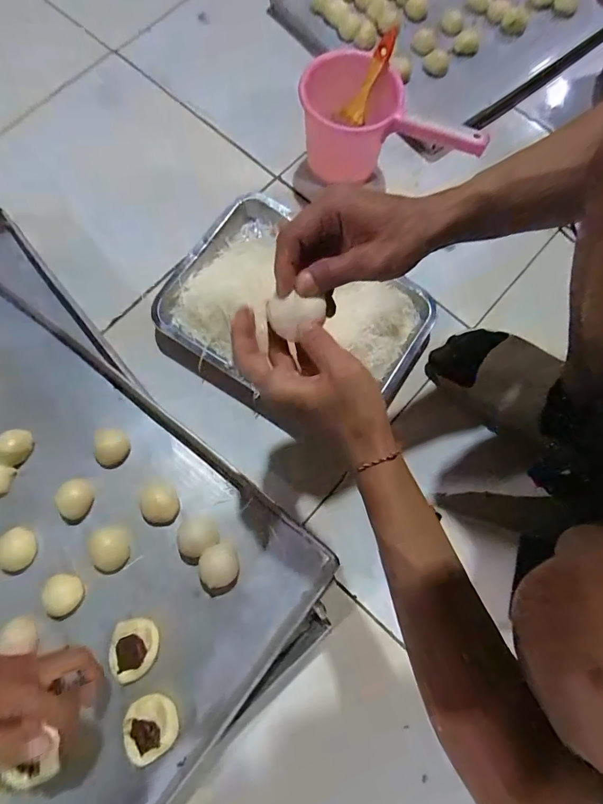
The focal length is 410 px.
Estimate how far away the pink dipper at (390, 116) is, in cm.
59.1
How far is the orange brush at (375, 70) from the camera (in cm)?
57.7
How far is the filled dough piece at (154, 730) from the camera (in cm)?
41.6
